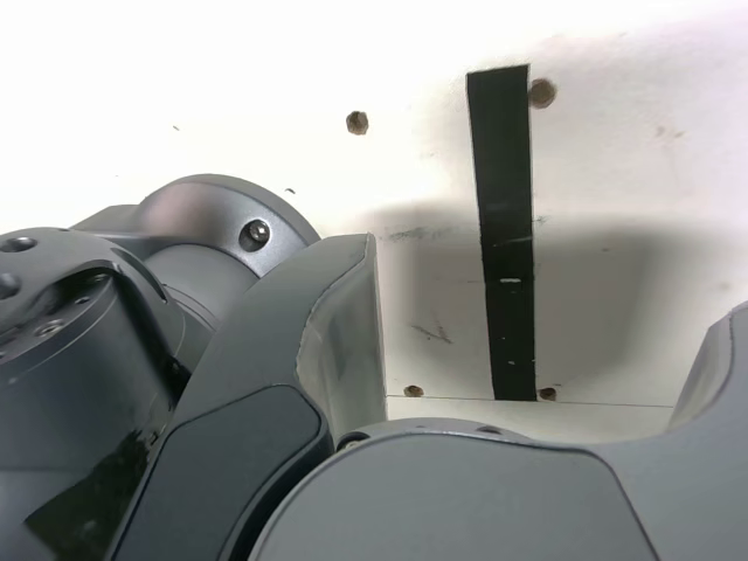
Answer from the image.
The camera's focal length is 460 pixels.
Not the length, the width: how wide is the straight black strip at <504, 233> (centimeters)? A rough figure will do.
about 2 cm
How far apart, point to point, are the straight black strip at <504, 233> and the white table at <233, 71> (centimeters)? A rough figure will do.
about 12 cm
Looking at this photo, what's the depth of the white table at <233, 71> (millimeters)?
about 169 mm
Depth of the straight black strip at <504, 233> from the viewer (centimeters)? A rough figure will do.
about 18 cm
